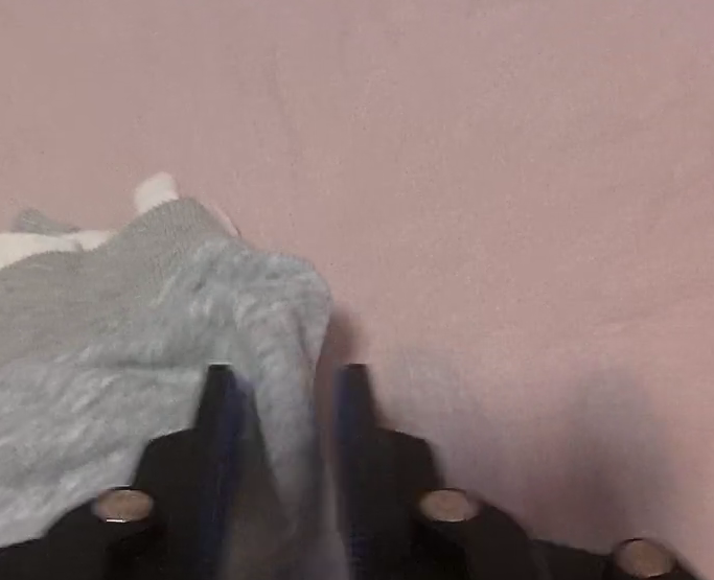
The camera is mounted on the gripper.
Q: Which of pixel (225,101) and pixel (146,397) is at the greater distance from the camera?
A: pixel (225,101)
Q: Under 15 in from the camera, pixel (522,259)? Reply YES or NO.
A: YES
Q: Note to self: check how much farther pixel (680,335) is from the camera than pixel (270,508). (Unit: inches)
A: 1.6 in
